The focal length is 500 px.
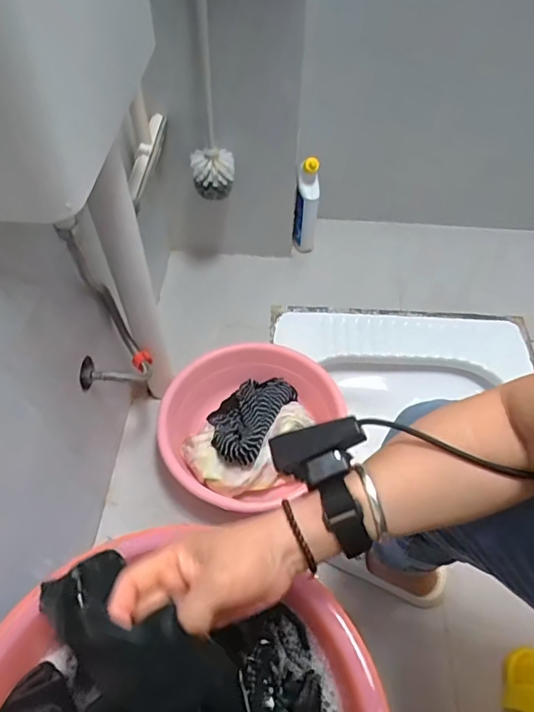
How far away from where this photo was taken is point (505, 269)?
1.335m

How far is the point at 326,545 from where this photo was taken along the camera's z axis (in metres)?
0.352

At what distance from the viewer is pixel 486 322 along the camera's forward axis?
3.407 ft

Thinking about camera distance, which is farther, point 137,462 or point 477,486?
point 137,462

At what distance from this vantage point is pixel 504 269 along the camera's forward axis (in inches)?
52.45

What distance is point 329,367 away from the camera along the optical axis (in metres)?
1.044

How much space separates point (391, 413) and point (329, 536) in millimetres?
754

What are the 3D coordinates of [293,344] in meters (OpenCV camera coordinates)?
(0.057, -0.024, 1.079)

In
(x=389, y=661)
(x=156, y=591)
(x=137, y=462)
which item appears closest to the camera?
(x=156, y=591)

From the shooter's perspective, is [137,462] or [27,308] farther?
[137,462]

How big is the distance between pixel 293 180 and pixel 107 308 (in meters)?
0.578

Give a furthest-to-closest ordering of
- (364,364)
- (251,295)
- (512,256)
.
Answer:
(512,256)
(251,295)
(364,364)

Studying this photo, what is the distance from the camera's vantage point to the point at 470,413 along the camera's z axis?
0.366 m

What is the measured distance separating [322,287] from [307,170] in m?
0.326

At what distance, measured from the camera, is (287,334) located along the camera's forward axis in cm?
107.2

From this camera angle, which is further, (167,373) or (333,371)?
(333,371)

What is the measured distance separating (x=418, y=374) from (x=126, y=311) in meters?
0.594

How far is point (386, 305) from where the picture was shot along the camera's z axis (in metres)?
1.394

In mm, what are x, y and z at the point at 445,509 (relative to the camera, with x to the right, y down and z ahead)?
(126, 109, 351)

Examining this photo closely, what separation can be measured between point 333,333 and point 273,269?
230 millimetres

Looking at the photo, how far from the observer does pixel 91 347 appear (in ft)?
2.411

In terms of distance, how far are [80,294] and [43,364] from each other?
125 mm

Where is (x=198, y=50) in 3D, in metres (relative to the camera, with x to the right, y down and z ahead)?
(-0.108, -0.485, 0.804)
